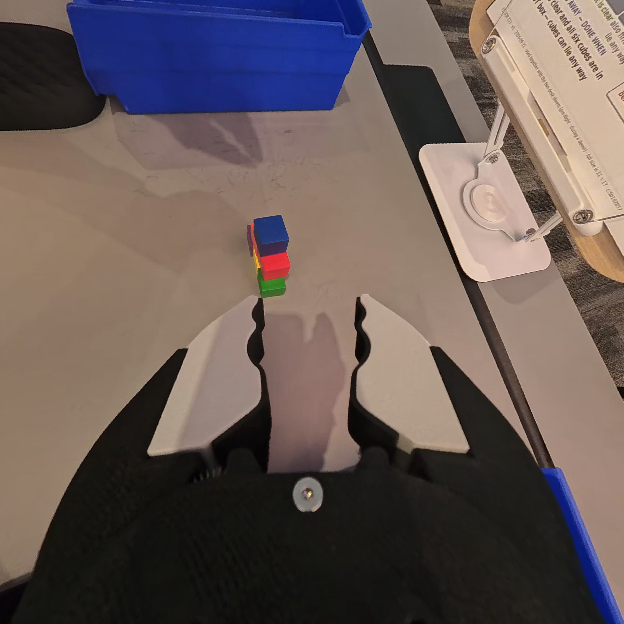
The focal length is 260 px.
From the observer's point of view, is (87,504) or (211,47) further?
(211,47)

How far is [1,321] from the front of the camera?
9.01 inches

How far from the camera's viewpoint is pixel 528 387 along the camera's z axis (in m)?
0.332

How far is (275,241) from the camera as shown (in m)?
0.224

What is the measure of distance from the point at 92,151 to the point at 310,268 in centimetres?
26.8

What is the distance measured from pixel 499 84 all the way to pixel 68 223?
443 millimetres

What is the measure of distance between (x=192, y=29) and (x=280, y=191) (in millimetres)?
157

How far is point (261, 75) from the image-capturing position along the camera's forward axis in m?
0.303

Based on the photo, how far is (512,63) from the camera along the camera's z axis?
0.800 feet

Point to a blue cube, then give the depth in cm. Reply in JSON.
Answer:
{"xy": [271, 230], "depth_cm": 22.5}

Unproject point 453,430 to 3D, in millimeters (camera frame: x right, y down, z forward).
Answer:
(35, 30, 66)

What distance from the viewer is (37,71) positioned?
0.893 ft

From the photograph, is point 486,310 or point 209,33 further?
point 486,310

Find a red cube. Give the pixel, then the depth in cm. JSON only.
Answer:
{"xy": [275, 266], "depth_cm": 24.5}

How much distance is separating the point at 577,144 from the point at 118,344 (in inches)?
17.51

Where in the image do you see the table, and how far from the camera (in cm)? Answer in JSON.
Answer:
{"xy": [135, 304], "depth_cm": 25.6}

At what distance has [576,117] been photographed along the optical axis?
22.4cm

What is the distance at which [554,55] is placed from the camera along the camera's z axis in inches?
9.04

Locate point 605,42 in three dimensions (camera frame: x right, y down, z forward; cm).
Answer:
(23.3, -21.4, 20.8)

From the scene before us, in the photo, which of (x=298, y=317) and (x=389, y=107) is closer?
(x=298, y=317)
